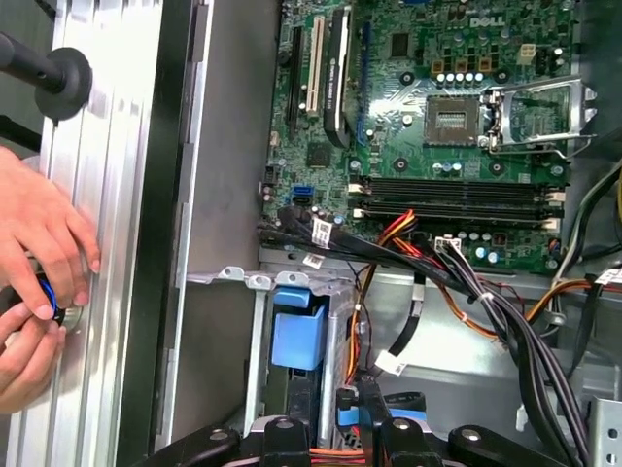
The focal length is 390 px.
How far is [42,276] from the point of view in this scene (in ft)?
1.25

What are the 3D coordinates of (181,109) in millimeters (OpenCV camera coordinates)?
(-66, -66, 199)

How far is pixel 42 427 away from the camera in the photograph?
421 millimetres

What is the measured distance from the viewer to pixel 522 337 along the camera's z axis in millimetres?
227

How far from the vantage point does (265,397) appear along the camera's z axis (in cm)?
20.1

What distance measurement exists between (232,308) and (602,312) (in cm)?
24.9

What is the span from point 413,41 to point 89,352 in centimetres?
44.3

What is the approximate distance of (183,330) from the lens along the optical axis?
243 millimetres

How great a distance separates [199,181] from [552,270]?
0.870 feet

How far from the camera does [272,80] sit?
353 millimetres

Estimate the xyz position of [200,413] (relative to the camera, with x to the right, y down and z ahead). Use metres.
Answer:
(-0.074, 0.120, 0.262)

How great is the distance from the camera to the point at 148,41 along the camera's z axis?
0.41 meters

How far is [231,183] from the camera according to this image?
0.29 meters

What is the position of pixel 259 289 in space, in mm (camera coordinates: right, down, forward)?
(-25, 27, 201)

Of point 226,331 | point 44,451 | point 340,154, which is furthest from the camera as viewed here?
point 44,451

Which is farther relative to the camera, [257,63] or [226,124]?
[257,63]

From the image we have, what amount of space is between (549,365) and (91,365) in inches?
16.60

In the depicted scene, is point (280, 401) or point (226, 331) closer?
point (280, 401)

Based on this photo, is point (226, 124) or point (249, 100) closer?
point (226, 124)

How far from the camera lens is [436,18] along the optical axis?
12.64 inches

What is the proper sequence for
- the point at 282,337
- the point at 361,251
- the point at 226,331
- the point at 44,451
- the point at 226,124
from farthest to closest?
the point at 44,451 > the point at 226,331 > the point at 226,124 > the point at 361,251 > the point at 282,337

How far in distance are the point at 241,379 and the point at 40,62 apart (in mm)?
382

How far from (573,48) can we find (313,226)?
9.73 inches
